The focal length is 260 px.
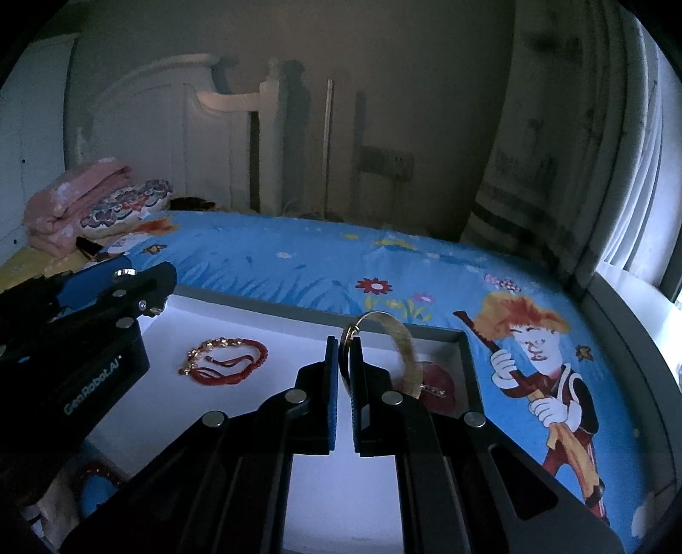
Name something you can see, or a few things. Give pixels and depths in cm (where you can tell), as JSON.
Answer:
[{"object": "tray", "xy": [299, 482], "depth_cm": 12.2}, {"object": "gold bangle", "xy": [399, 341]}]

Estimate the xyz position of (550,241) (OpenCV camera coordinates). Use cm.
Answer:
(45.0, -8.7, 43.6)

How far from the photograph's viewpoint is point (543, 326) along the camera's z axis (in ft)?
0.85

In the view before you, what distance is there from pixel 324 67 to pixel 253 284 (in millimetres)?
787

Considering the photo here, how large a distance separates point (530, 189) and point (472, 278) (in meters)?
0.34

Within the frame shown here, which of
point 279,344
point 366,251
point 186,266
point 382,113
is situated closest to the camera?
point 279,344

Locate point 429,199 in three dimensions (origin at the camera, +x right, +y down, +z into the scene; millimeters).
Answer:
(291, -278, 827)

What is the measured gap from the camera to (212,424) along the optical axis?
0.06 m

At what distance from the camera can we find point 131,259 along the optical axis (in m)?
0.30

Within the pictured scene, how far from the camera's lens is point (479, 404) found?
14.4 cm

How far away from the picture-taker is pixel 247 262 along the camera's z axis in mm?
325

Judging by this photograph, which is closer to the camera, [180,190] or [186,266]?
[186,266]

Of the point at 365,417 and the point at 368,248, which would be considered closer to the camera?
the point at 365,417

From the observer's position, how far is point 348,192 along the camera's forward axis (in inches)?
34.02

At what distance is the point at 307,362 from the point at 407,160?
771 mm

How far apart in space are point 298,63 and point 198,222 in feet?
2.21

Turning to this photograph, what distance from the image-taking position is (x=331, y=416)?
0.07 m

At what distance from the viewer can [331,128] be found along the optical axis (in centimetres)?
74.8
